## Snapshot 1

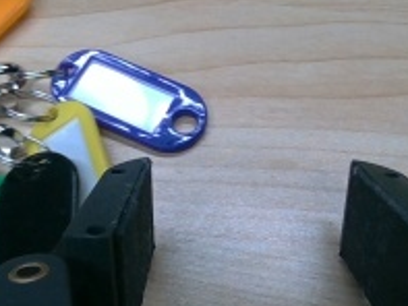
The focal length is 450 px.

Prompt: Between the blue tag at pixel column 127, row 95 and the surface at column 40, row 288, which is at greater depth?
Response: The blue tag at pixel column 127, row 95 is farther.

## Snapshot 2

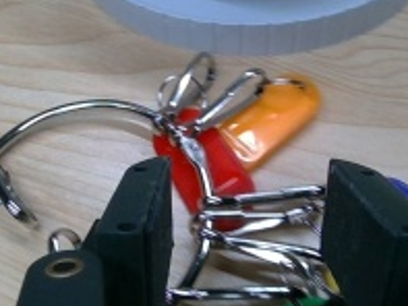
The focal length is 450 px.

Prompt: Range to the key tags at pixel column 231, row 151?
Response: It's 14.6 centimetres away.

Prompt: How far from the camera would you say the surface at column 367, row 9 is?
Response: 17.3 centimetres.

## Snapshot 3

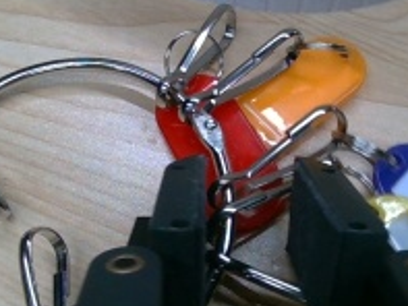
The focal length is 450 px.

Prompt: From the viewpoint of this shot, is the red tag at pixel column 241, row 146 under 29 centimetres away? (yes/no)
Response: yes

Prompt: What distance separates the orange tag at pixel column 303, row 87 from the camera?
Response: Estimated at 12.3 centimetres.

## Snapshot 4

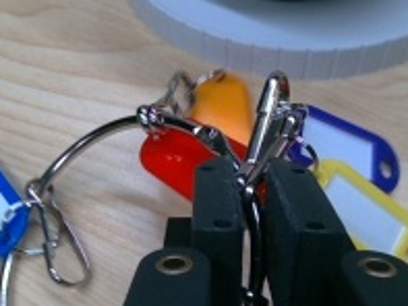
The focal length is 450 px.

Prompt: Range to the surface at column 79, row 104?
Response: Its depth is about 17.6 centimetres.

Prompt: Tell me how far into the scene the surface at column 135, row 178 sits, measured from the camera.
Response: About 15.6 centimetres.

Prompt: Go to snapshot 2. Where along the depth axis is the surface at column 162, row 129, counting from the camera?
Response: Looks like 15.3 centimetres.

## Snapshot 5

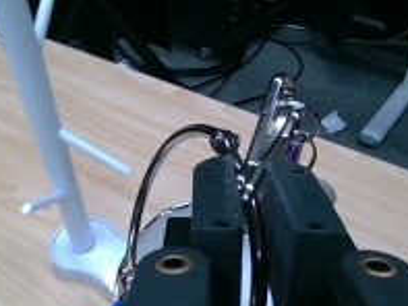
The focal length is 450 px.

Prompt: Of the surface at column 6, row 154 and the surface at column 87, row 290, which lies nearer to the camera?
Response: Should be the surface at column 87, row 290.

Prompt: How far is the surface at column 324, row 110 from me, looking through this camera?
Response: 156.5 centimetres from the camera.

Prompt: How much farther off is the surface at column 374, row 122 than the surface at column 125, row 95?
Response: That's about 86.0 centimetres.

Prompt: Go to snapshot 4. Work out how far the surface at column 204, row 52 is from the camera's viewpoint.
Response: The camera is 18.2 centimetres from the surface at column 204, row 52.

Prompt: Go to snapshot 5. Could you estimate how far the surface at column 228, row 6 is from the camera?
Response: Somewhere near 172.5 centimetres.

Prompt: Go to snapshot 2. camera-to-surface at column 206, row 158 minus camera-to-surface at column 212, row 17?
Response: Estimated -3.1 centimetres.

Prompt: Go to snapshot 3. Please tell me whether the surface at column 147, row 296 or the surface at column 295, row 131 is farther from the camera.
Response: the surface at column 295, row 131

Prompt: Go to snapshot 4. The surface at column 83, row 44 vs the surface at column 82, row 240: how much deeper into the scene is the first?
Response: By about 5.0 centimetres.

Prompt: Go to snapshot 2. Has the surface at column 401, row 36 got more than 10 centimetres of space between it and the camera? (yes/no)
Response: yes

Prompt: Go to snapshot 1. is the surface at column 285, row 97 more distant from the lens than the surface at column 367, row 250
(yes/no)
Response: yes

